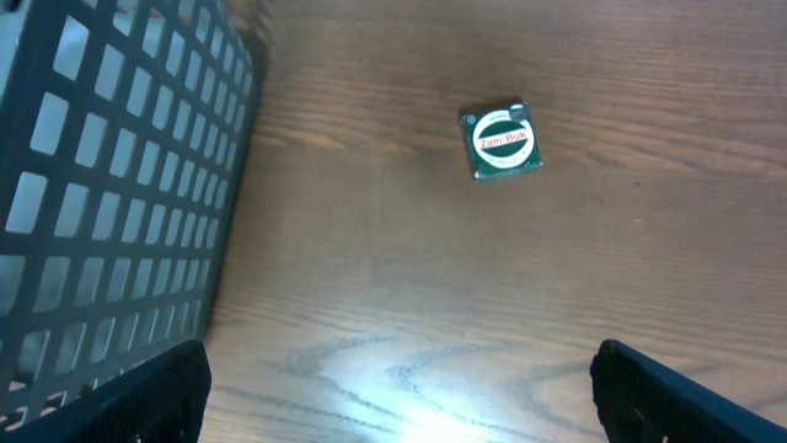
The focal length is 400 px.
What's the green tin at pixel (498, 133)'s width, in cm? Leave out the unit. 6.6
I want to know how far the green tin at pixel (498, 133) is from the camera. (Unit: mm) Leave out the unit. 376
